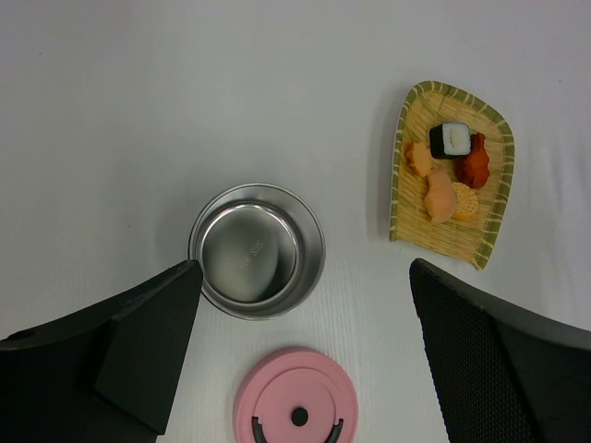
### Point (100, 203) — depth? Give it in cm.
33.3 centimetres

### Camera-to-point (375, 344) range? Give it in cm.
39.4 centimetres

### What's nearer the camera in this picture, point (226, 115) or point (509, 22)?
point (226, 115)

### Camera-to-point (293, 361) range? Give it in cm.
34.7 centimetres

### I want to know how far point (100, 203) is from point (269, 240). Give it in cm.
16.3 centimetres

